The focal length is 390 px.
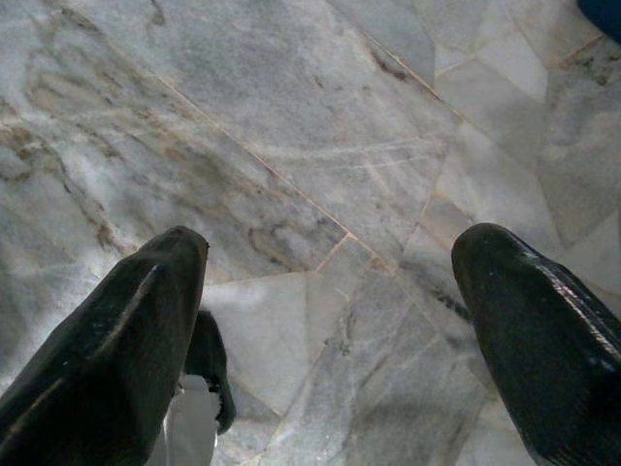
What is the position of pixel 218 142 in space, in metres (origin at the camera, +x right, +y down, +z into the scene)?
(-0.157, -0.151, 0.658)

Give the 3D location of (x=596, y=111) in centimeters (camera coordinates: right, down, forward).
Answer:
(61.0, -26.0, 83.2)

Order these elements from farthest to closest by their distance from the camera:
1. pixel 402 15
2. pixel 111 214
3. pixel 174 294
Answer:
pixel 402 15
pixel 111 214
pixel 174 294

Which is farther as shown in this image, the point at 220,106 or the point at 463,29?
the point at 463,29

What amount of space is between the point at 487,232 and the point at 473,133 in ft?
2.42

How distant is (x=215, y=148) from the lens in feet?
2.15

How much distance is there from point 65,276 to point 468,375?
2.275ft

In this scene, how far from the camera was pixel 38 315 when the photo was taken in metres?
0.59

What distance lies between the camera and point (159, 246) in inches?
3.32

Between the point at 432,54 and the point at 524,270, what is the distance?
780 mm

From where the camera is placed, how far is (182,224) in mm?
636

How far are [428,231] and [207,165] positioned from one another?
0.41 m

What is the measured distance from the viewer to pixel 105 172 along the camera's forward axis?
2.046ft

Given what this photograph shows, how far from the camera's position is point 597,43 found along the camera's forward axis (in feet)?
2.78

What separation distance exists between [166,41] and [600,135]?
88.6 centimetres

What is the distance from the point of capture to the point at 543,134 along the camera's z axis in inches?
31.21

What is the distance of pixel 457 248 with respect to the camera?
10.3 centimetres

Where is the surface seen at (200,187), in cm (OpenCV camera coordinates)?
(-18.5, -7.3, 64.7)

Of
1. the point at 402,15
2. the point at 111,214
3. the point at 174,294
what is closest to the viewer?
the point at 174,294

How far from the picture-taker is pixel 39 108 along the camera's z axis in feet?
2.02

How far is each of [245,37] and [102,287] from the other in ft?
2.33

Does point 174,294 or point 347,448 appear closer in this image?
point 174,294

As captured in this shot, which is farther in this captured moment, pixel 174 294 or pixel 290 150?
pixel 290 150
